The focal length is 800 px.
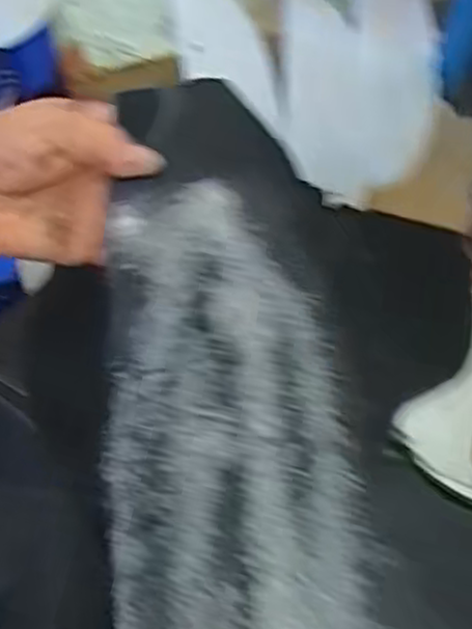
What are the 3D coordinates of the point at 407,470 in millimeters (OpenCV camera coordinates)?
(67, 61, 312)

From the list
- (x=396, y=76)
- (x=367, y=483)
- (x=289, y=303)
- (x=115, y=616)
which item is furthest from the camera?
(x=396, y=76)

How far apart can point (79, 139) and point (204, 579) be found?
0.211 m

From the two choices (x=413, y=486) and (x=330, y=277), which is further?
(x=330, y=277)

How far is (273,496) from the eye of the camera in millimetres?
289

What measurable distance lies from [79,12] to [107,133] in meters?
0.327

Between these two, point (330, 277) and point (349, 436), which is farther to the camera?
point (330, 277)

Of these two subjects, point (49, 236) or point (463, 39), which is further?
point (463, 39)

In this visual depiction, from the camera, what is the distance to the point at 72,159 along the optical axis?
0.381 meters

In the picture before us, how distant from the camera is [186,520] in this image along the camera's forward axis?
27.5 cm

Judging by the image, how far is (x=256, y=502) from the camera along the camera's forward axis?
286mm

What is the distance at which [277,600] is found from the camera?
10.36 inches

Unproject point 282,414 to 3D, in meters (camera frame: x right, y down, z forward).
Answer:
(0.018, 0.039, 0.309)

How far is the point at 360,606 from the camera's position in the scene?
0.263 meters

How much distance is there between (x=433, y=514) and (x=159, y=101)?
249 millimetres

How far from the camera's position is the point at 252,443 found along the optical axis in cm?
29.8

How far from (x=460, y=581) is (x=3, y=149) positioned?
0.268 metres

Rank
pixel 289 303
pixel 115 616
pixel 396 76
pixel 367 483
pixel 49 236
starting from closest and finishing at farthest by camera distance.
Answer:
pixel 115 616, pixel 367 483, pixel 289 303, pixel 49 236, pixel 396 76

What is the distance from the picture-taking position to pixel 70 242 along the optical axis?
40.5 cm

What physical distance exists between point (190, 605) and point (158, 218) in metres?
0.164

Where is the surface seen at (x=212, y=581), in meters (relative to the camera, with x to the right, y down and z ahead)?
(-0.008, 0.089, 0.266)

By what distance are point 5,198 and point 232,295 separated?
0.130m

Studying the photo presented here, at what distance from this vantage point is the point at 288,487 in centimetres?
29.3
